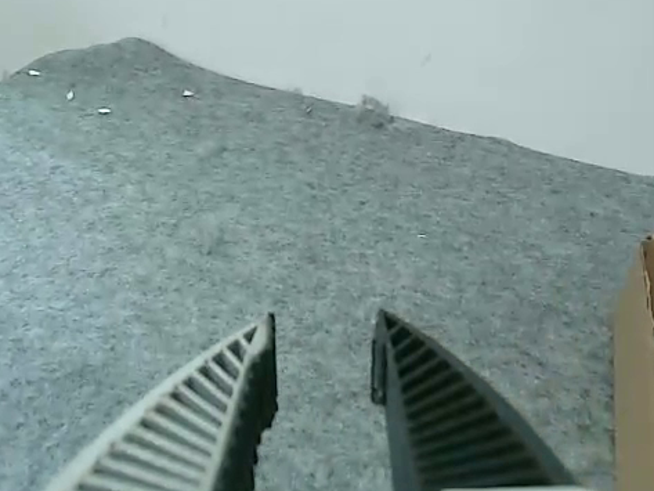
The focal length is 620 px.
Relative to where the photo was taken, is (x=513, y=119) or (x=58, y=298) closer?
(x=58, y=298)

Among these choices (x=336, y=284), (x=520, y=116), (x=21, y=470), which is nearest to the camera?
(x=21, y=470)

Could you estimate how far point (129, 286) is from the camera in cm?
36.1

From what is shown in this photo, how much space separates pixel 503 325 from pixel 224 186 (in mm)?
210

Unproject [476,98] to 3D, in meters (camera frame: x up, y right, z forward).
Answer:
(0.129, 0.131, 0.544)

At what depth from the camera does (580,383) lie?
1.089 feet

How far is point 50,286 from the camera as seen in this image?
0.354 metres

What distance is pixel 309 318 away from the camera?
13.86 inches

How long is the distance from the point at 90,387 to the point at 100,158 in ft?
0.659

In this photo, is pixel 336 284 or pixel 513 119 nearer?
pixel 336 284

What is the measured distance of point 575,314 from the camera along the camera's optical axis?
0.366 metres

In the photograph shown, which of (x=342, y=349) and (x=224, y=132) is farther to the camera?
(x=224, y=132)

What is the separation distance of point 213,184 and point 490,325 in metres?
0.211

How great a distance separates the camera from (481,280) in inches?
14.93

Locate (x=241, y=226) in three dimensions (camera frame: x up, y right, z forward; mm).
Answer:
(13, -56, 408)

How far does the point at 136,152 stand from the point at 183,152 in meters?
0.034

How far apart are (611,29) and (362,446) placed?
0.362m

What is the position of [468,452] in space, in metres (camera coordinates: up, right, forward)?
(-0.031, 0.021, 0.094)

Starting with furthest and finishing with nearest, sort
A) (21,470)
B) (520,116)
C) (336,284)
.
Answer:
(520,116) → (336,284) → (21,470)

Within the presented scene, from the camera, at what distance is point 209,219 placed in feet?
1.348

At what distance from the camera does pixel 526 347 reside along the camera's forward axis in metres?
0.345

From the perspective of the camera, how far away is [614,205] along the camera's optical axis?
45.1 centimetres

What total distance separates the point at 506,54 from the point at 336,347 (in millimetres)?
306
